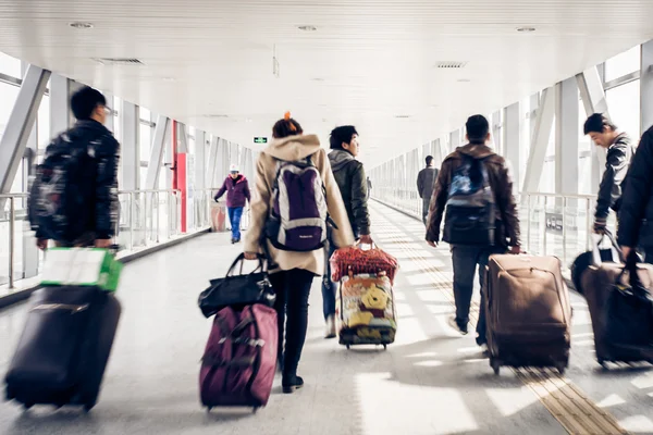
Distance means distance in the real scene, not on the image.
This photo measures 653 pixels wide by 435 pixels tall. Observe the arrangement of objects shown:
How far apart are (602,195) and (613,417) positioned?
171 centimetres

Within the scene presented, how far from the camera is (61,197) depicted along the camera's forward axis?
3.08 meters

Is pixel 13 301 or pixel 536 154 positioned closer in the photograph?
pixel 13 301

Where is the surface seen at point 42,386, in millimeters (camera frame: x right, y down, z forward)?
(-1301, 777, 2842)

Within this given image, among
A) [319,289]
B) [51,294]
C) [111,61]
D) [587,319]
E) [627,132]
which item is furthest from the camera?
[111,61]

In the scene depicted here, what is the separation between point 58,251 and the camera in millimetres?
2998

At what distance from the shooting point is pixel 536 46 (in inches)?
298

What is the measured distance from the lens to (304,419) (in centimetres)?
291

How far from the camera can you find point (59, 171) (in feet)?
10.2

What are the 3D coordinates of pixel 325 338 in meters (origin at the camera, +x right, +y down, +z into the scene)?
(0.00, 0.90, 4.59)

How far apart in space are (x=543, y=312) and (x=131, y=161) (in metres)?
12.0

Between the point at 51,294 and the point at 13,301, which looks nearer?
the point at 51,294

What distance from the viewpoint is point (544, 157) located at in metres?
11.5

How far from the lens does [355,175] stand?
4172 mm

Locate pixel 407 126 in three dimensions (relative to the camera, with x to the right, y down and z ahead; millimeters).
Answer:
(2394, -2683, 18281)

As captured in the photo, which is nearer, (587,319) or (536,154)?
(587,319)

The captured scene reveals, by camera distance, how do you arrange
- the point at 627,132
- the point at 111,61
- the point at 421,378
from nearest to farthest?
the point at 421,378
the point at 627,132
the point at 111,61

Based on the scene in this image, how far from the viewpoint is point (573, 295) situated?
6371 mm

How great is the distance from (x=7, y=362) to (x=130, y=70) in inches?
249

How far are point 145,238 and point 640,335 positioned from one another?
28.5 ft

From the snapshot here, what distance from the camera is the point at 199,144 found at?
21891 mm

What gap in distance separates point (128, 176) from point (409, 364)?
11.5 metres

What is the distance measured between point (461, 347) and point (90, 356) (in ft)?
8.01
